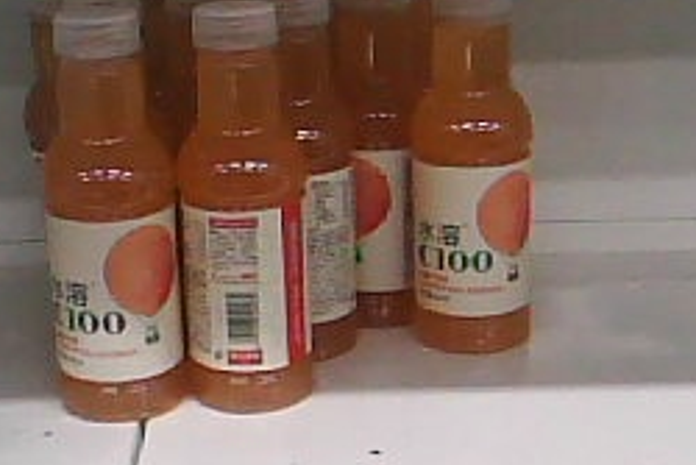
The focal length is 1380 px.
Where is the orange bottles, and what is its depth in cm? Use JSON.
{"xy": [249, 204], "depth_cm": 64.4}
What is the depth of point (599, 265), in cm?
85.6
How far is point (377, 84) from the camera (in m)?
0.74
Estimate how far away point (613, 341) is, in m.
0.75
